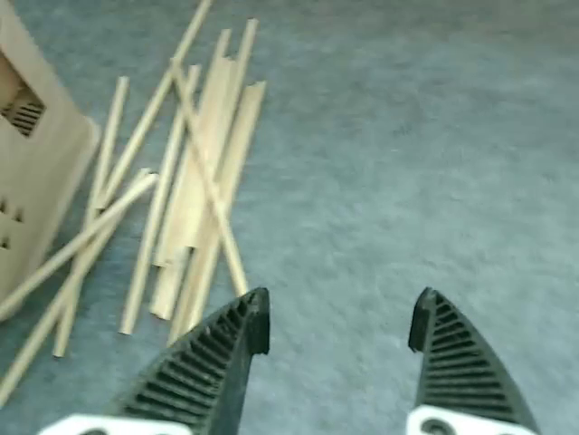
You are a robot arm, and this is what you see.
depth margin the loose chopsticks at pixel column 194, row 200 over the basket wall at pixel column 36, row 163 - 4.0 cm
depth margin the point at column 76, row 275 over the point at column 457, row 421 - 16.6 cm
measured depth of the point at column 336, row 48 - 31.7 cm
